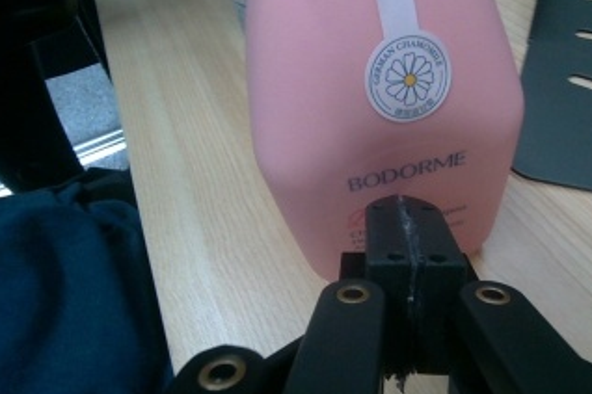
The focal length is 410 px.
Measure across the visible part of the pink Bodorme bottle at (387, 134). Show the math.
Real size ≈ 6.2 cm
Opposite edges: (254, 134), (516, 134)
Size in pixels = 516 − 254 = 262 px
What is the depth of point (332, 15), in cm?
8.2
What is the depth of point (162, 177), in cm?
19.7
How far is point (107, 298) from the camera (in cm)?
18.2
